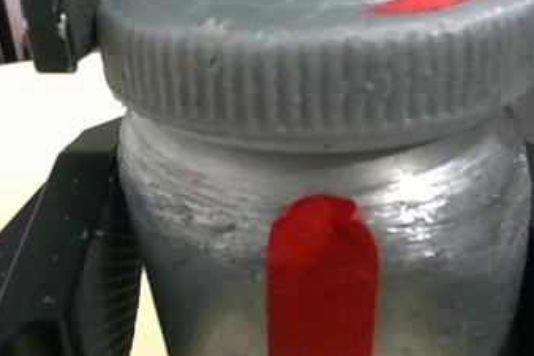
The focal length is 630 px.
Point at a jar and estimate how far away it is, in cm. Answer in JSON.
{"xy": [321, 331], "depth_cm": 6.0}
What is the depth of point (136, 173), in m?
0.068
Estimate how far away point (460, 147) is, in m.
0.061
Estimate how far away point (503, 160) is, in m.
0.064
